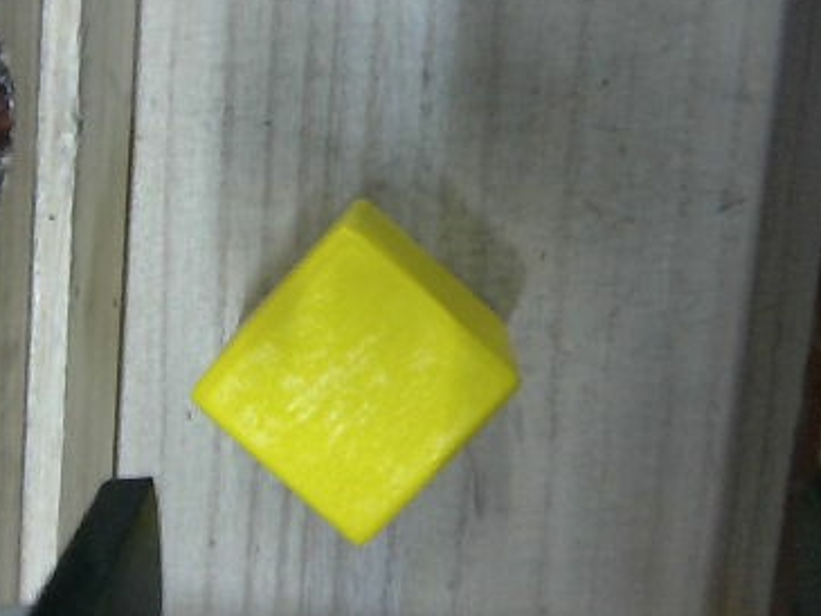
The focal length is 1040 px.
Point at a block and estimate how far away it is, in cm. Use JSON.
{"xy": [367, 369], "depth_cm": 20.7}
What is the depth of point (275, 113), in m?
0.249
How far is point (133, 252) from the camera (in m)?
0.253
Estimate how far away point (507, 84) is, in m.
0.246
